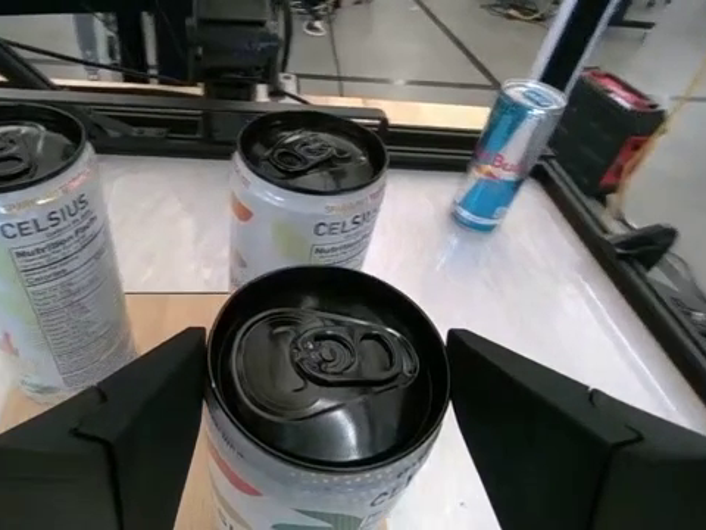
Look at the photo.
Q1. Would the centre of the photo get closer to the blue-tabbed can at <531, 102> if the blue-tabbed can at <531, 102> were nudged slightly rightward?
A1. No

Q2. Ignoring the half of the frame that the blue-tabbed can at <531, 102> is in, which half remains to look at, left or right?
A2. Left

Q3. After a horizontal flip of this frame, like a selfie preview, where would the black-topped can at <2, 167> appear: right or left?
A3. Right

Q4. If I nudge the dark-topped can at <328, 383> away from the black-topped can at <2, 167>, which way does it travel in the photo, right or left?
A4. Right

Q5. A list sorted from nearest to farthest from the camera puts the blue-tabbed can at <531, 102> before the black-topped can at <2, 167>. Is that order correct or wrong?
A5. Wrong

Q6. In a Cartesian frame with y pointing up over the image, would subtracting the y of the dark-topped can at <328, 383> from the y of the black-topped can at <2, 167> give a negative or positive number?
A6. Positive

